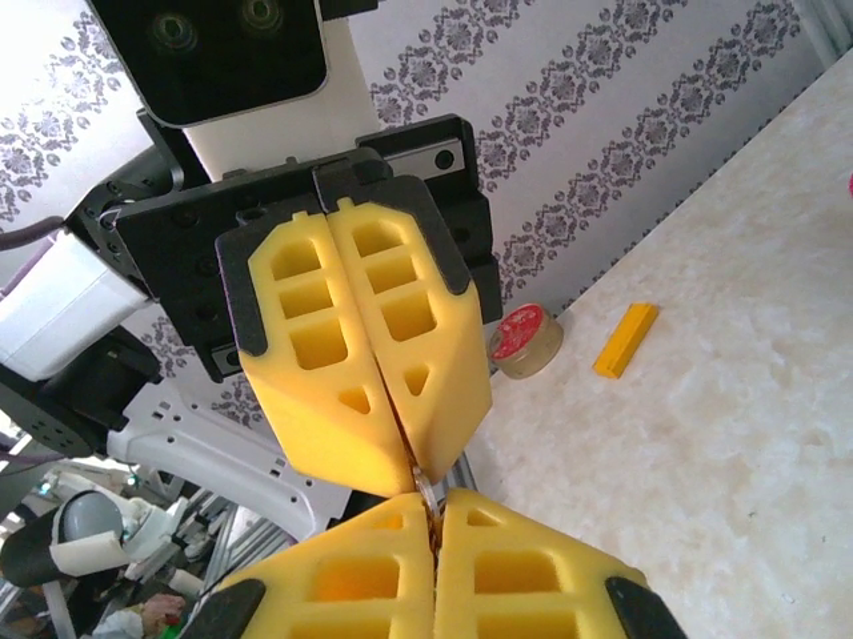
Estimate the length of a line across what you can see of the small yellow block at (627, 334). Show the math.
Actual span ≈ 9.4 cm
Edges: (603, 376), (647, 303)
Span in pixels = √((647 − 603)² + (376 − 303)²) = 85 px
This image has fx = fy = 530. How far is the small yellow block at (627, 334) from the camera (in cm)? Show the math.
Depth = focal length × actual span ÷ span in pixels = 530 × 9.4 ÷ 85 = 58.6 cm
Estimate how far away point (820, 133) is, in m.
0.564
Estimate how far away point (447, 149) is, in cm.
16.0
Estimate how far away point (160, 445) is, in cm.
40.8
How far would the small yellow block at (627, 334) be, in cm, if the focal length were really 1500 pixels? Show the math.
Depth = focal length × actual span ÷ span in pixels = 1500 × 9.4 ÷ 85 = 165.9 cm
